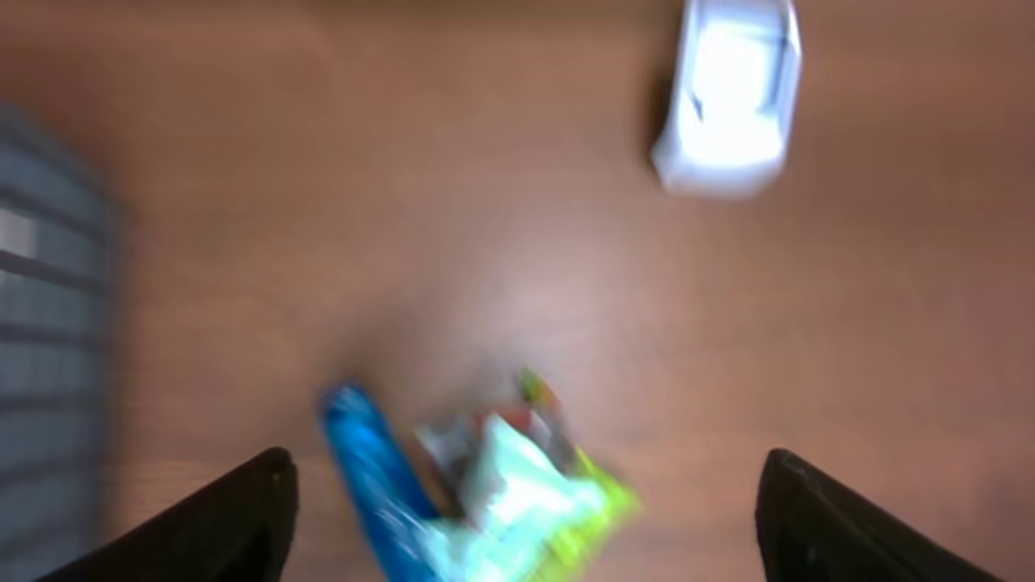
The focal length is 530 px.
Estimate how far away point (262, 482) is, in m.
0.082
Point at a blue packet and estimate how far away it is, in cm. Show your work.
Pixel: (390, 498)
Edge pixels: (353, 500), (413, 472)
Size in the image = sqrt((413 - 353)**2 + (500 - 472)**2) = 66 px
Real size ~ 4.4 cm
Distance from the camera = focal length * real size / size in the image = 530 * 4.4 / 66 = 35.3 cm
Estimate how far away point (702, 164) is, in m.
0.439
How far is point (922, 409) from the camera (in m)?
0.456
